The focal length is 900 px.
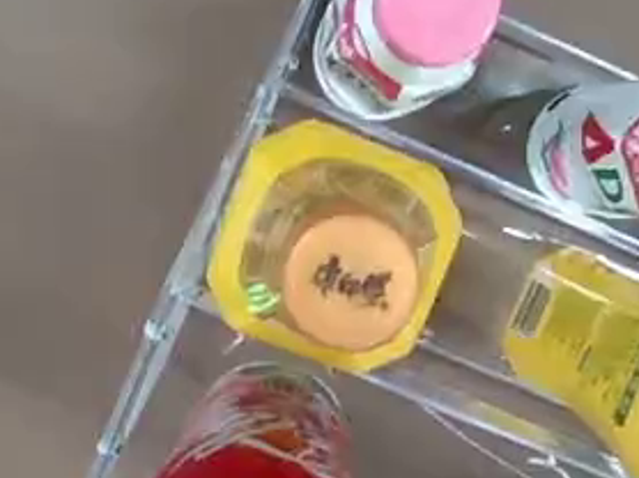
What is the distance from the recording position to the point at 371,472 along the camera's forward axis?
51.0 cm

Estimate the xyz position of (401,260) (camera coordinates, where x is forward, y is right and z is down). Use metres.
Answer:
(0.189, 0.017, 0.005)

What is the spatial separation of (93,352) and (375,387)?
0.533ft

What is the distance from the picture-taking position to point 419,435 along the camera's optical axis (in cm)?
50.9

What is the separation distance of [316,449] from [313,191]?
61mm

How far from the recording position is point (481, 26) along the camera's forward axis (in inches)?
11.67

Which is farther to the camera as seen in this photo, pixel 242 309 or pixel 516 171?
pixel 516 171

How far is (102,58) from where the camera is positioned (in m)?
0.49

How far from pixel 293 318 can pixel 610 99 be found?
25.6 cm

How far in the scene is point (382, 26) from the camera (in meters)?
0.30

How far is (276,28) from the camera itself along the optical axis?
0.49 metres

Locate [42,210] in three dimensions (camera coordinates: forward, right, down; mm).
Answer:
(492, -153, -15)

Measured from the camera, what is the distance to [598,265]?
377mm

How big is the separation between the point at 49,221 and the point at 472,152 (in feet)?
0.77

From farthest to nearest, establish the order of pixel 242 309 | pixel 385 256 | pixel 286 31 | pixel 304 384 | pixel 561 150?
pixel 286 31 > pixel 561 150 > pixel 304 384 > pixel 242 309 > pixel 385 256

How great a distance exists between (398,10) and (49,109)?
258 mm

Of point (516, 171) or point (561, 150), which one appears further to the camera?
point (516, 171)

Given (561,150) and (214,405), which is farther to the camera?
(561,150)

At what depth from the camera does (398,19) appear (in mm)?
295

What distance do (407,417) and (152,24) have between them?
0.26 m

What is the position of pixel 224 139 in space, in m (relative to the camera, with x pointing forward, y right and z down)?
(0.492, -0.052, -0.053)

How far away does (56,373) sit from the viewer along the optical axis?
19.70 inches

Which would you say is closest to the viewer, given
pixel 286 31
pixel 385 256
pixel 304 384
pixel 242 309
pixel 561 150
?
pixel 385 256
